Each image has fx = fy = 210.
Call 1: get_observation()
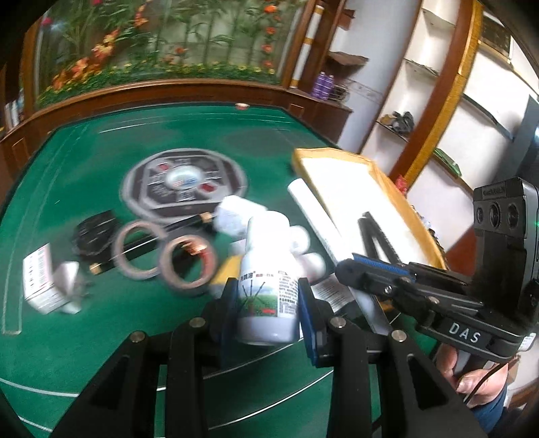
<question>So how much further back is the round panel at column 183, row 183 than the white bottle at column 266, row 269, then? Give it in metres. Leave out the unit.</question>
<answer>0.17</answer>
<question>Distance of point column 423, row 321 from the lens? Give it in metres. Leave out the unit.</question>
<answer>0.08</answer>
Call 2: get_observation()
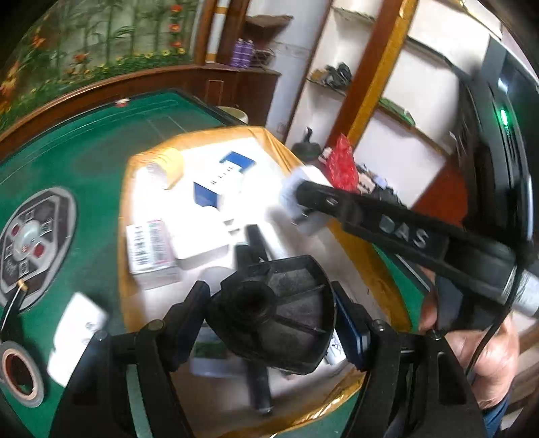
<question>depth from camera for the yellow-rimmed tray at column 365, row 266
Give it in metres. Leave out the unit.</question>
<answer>0.17</answer>
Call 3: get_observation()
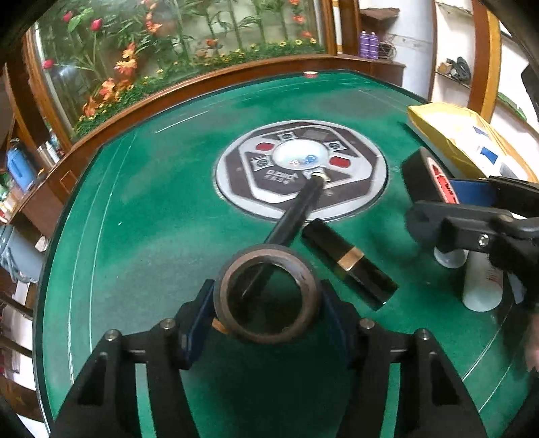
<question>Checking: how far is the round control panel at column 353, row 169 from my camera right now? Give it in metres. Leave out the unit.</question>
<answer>0.19</answer>
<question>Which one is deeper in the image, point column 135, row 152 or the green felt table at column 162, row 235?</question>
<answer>point column 135, row 152</answer>
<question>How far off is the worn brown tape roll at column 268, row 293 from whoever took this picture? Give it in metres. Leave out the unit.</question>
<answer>0.13</answer>
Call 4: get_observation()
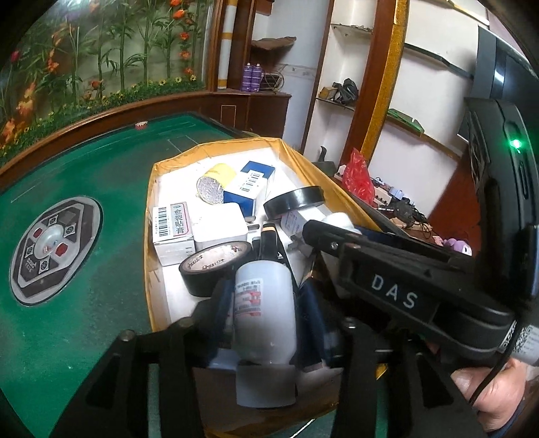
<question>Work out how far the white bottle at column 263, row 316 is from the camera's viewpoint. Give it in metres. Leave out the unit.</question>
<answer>0.09</answer>
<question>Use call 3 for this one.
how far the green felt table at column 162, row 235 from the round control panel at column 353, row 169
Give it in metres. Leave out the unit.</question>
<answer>0.20</answer>
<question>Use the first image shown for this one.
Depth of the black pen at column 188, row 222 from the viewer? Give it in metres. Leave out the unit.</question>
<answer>0.22</answer>
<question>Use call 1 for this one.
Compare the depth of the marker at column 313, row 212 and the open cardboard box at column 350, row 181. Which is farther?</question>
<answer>open cardboard box</answer>
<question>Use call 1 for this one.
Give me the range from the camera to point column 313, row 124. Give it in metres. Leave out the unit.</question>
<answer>1.41</answer>
